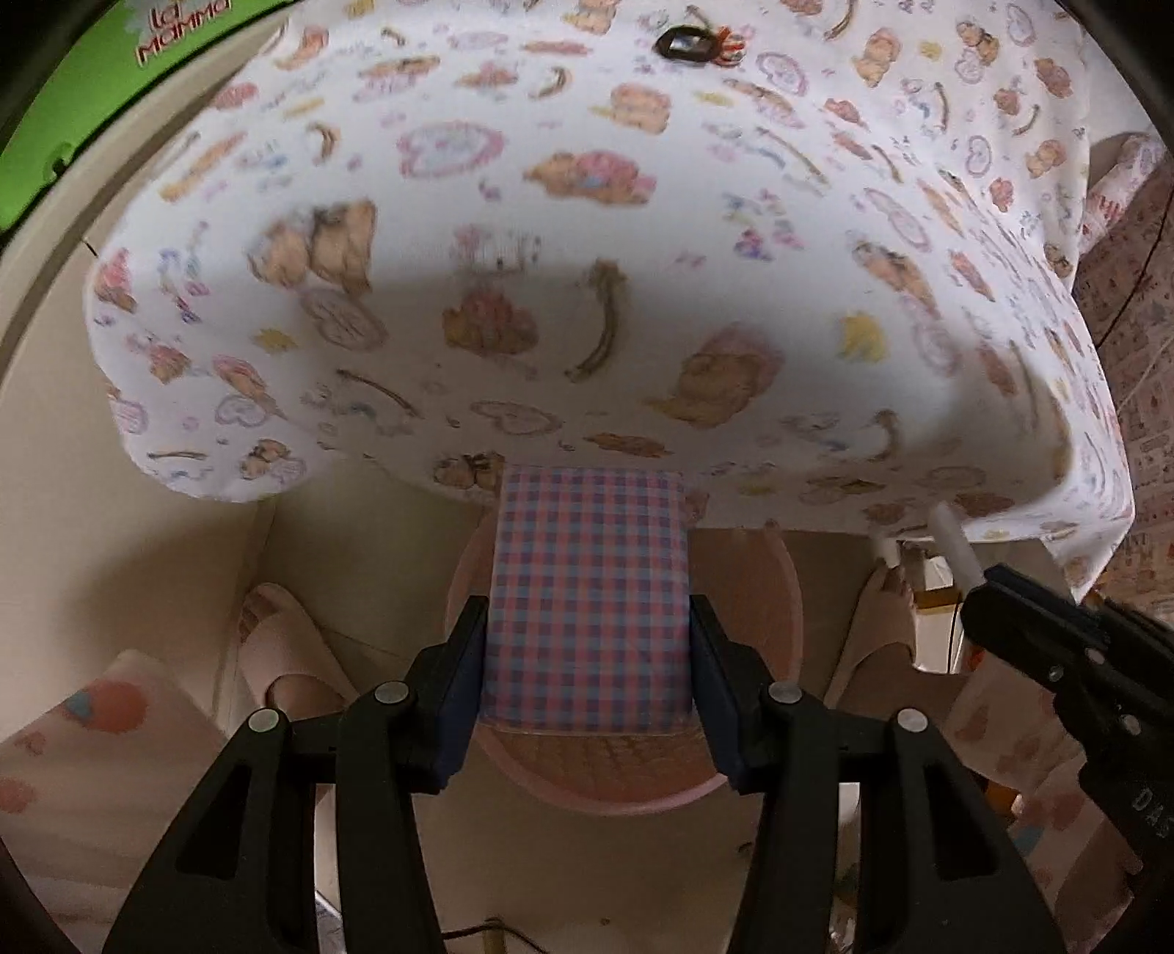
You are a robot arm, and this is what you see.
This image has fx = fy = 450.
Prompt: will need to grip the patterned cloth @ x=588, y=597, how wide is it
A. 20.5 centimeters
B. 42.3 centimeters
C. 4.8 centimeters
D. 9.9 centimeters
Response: C

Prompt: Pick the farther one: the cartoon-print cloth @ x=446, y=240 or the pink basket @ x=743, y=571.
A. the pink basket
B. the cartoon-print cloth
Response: A

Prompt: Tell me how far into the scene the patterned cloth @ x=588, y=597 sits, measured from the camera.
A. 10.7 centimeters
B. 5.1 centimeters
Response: A

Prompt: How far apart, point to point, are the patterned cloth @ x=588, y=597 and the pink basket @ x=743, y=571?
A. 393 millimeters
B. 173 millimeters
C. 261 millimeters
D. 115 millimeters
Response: C

